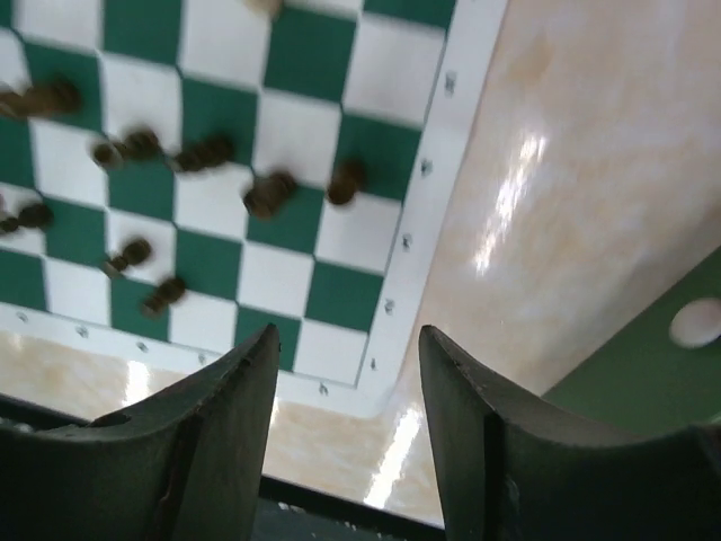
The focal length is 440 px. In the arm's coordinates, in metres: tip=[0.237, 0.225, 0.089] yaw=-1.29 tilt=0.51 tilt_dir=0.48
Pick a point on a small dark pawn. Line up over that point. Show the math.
Small dark pawn: pixel (349, 177)
Going straight down, the gripper lands at: (368, 257)
Error right in the picture: about -0.006 m
Error up in the picture: about 0.043 m
Picture right, in the arm's axes = (cos(yaw), sin(yaw)) = (cos(-1.29), sin(-1.29)) = (0.277, -0.961)
Picture up, in the arm's axes = (-sin(yaw), cos(yaw)) = (0.961, 0.277)
Move = error right * picture right + error up * picture up = -0.006 * (0.277, -0.961) + 0.043 * (0.961, 0.277) = (0.040, 0.018) m
Goal = tip + move = (0.237, 0.225) + (0.040, 0.018) = (0.277, 0.243) m
Length of the move = sqrt(0.040^2 + 0.018^2) = 0.044 m
Lined up before the move (within 0.02 m)? 0.044 >= 0.02, so no
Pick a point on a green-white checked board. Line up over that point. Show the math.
Green-white checked board: pixel (374, 81)
Going straight down, the gripper lands at: (368, 257)
Error right in the picture: about 0.002 m
Error up in the picture: about 0.082 m
Picture right, in the arm's axes = (cos(yaw), sin(yaw)) = (cos(-1.29), sin(-1.29)) = (0.277, -0.961)
Picture up, in the arm's axes = (-sin(yaw), cos(yaw)) = (0.961, 0.277)
Move = error right * picture right + error up * picture up = 0.002 * (0.277, -0.961) + 0.082 * (0.961, 0.277) = (0.079, 0.021) m
Goal = tip + move = (0.237, 0.225) + (0.079, 0.021) = (0.316, 0.246) m
Length of the move = sqrt(0.079^2 + 0.021^2) = 0.082 m
Lined up before the move (within 0.02 m)? 0.082 >= 0.02, so no
